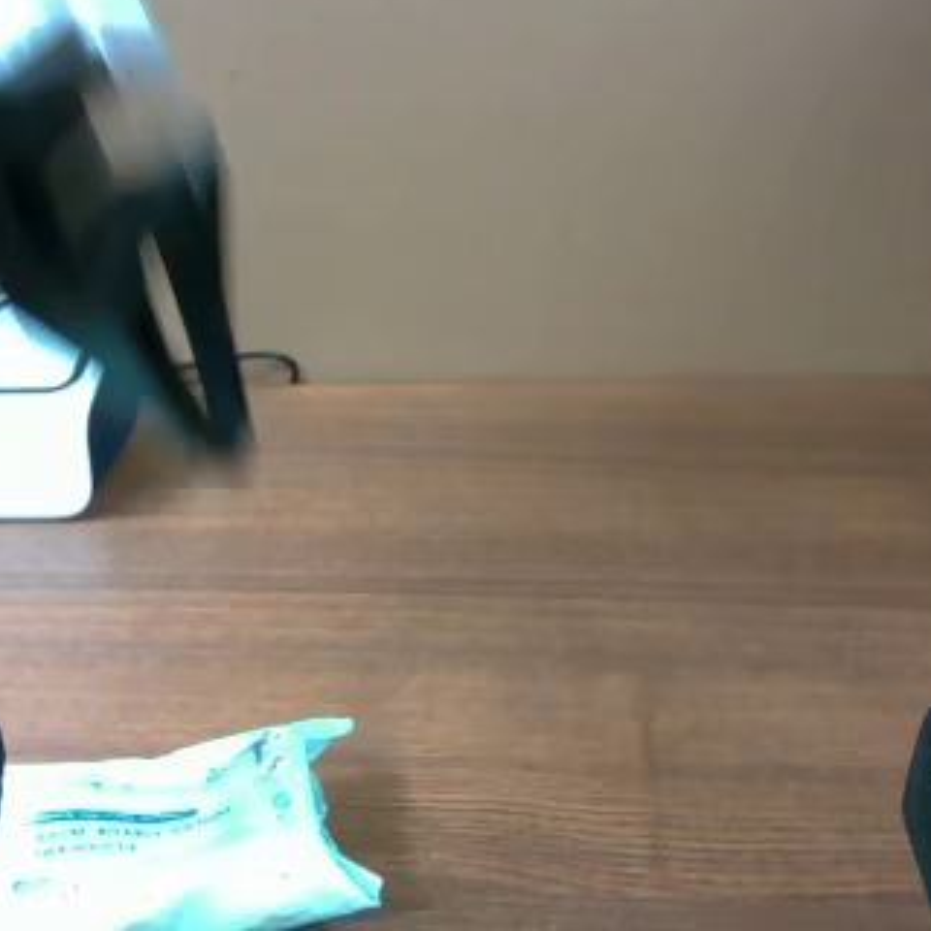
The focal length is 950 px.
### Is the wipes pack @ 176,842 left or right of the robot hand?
left

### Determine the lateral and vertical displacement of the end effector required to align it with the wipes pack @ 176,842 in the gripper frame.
8.1 centimeters to the left / 15.7 centimeters down

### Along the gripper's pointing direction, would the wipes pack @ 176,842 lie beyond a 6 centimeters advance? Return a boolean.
true

